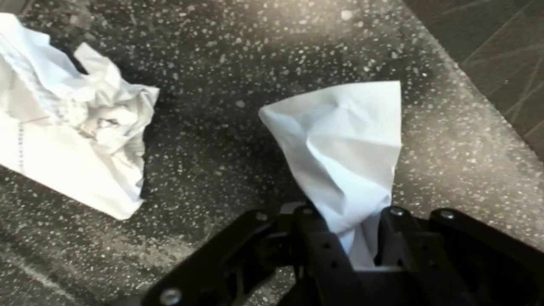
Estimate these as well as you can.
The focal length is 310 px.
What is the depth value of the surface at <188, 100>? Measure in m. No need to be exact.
0.18 m
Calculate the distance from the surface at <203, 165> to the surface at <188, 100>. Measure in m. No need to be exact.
0.04 m
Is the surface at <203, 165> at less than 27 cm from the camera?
yes
